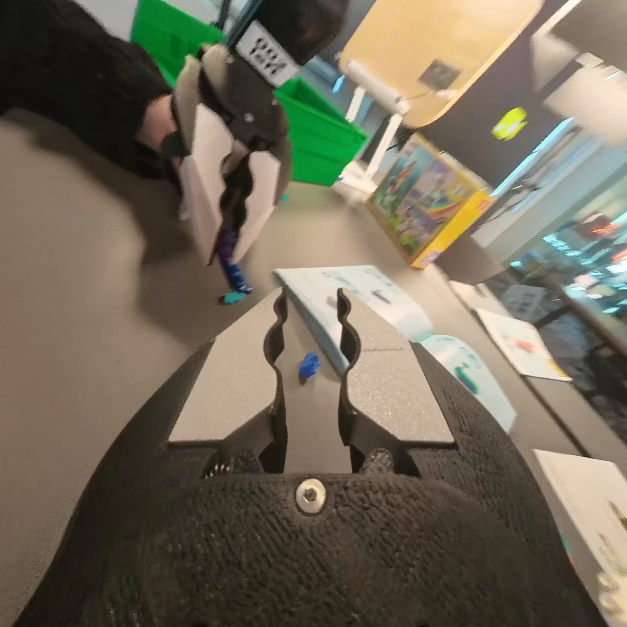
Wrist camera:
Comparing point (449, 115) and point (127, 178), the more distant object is point (449, 115).
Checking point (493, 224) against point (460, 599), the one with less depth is point (460, 599).
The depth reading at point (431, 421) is 3 in.
